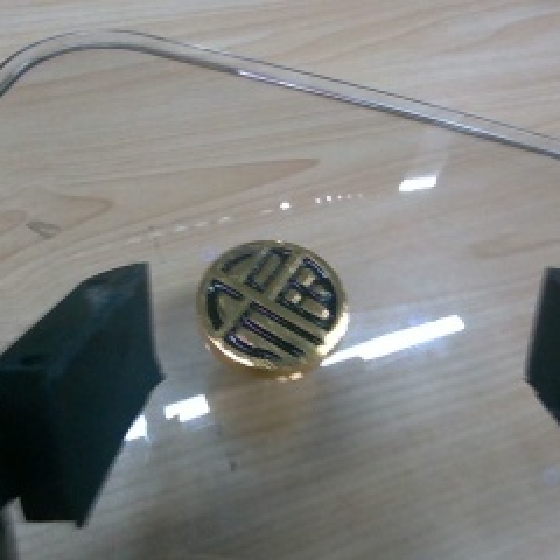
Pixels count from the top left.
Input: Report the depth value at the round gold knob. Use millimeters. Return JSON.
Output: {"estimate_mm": 110}
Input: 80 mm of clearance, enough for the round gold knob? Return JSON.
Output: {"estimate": true}
